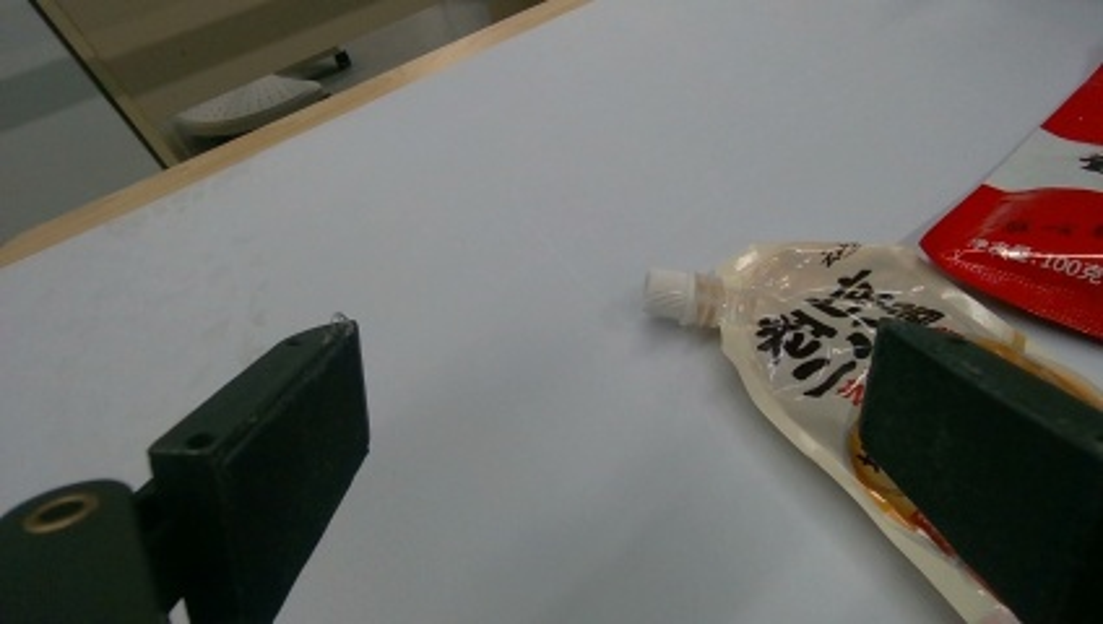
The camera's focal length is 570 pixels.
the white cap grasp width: 0.017 m.
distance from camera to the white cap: 0.202 m.
